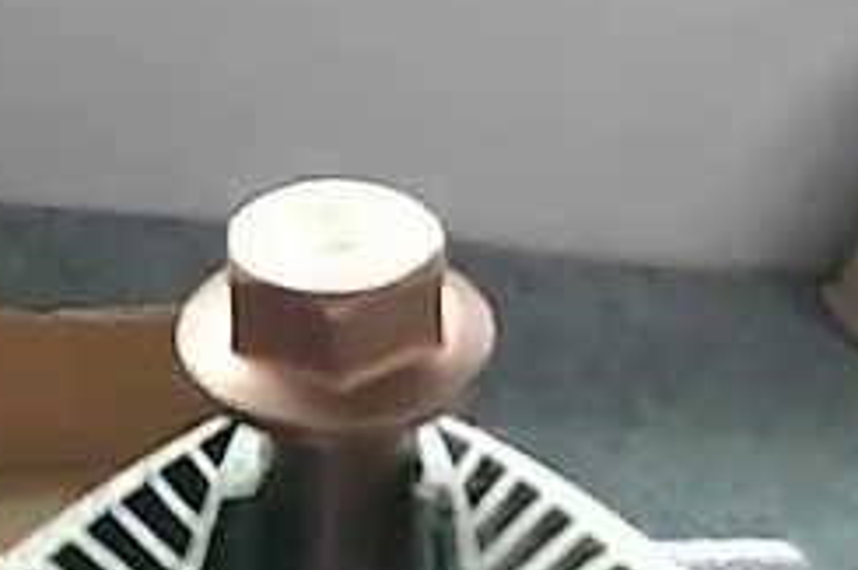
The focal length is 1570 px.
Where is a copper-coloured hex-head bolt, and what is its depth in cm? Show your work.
Pixel: (337, 326)
Edge pixels: (229, 255), (468, 380)
Span in pixels = √((468 − 229)² + (380 − 255)²) = 270 px
Real span ≈ 2.0 cm
Distance = focal length × real span ÷ span in pixels = 1570 × 2.0 ÷ 270 = 11.6 cm
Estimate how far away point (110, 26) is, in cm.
48.8
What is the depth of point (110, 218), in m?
0.53
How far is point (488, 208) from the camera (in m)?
0.60
